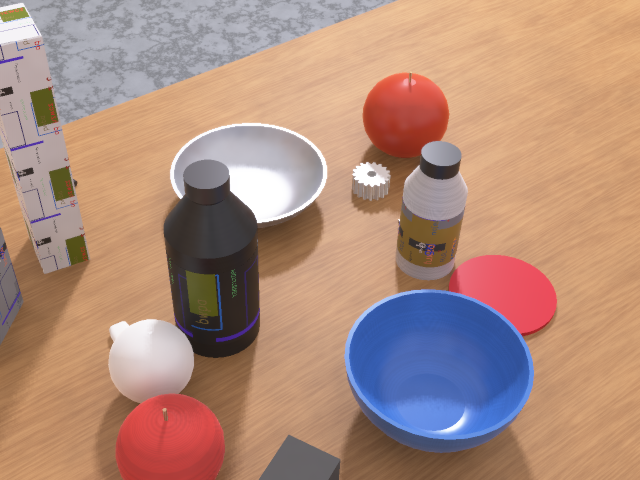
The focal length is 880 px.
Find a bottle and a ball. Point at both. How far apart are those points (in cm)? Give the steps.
Bottle: at (213, 263), depth ~ 58.0 cm
Ball: at (150, 360), depth ~ 58.0 cm
Difference across the image ~ 7.7 cm
Depth difference = 58.0 - 58.0 = 0.0 cm
Distance = sqrt(difference across the image**2 + depth difference**2) = sqrt(7.7**2 + 0.0**2) = 7.7 cm
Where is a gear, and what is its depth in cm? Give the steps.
Position in the image: (370, 181)
Opposite edges: (352, 179), (389, 183)
Apparent span = sqrt((389 - 352)**2 + (183 - 179)**2) = 37 px
Physical span ~ 3.4 cm
Distance from the camera = focal length * physical span / apparent span = 880 * 3.4 / 37 = 80.9 cm
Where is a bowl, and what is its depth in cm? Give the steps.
Position in the image: (260, 168)
Opposite edges: (185, 145), (318, 195)
Apparent span = sqrt((318 - 185)**2 + (195 - 145)**2) = 142 px
Physical span ~ 13.1 cm
Distance from the camera = focal length * physical span / apparent span = 880 * 13.1 / 142 = 81.2 cm
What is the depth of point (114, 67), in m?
2.097
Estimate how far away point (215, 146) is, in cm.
80.0
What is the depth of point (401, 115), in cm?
77.4
